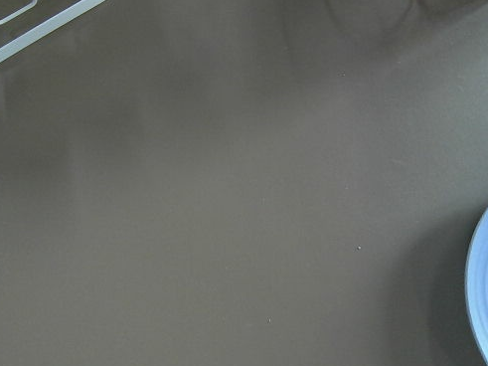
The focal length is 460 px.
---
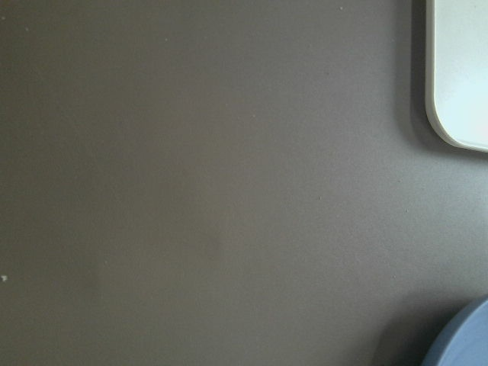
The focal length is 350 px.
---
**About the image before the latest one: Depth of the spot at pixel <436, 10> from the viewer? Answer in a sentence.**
The distance from the camera to the spot at pixel <436, 10> is 43.8 centimeters.

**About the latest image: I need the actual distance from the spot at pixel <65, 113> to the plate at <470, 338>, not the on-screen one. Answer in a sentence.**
From the spot at pixel <65, 113> to the plate at <470, 338> it is 32.0 centimeters.

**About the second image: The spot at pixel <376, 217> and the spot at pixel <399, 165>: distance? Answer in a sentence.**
The real-world distance between the spot at pixel <376, 217> and the spot at pixel <399, 165> is approximately 4.5 centimeters.

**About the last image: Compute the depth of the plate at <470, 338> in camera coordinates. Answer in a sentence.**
The distance from the camera to the plate at <470, 338> is 26.8 centimeters.

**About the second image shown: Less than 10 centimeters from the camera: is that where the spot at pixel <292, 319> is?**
No.

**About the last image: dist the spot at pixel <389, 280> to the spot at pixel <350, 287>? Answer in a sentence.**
The spot at pixel <389, 280> and the spot at pixel <350, 287> sit about 3.4 centimeters from each other.

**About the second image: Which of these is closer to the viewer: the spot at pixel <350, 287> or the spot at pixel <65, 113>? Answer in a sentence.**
From the camera's viewpoint, the closer of the spot at pixel <350, 287> and the spot at pixel <65, 113> is the spot at pixel <65, 113>.

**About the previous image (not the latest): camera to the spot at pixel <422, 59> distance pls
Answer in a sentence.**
In camera coordinates, the spot at pixel <422, 59> has a depth of 42.6 centimeters.

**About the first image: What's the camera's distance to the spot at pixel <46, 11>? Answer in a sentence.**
The distance between the camera and the spot at pixel <46, 11> comes out to 42.4 centimeters.

